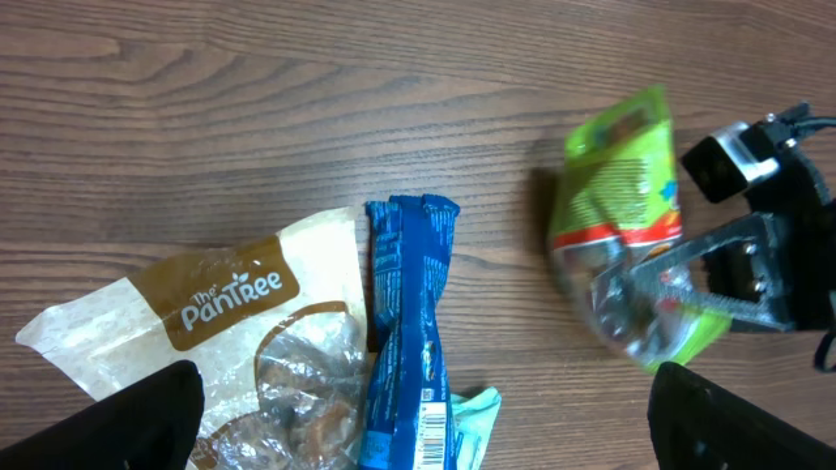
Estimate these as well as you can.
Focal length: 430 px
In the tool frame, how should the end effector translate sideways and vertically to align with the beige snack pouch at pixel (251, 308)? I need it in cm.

Left: 9.0 cm; down: 6.3 cm.

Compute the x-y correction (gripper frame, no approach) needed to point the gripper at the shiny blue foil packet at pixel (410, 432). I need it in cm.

Left: 0.4 cm; down: 11.8 cm.

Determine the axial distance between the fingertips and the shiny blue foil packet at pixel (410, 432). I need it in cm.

~8.3 cm.

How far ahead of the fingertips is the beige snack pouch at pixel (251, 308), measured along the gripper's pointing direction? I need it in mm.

~117 mm.

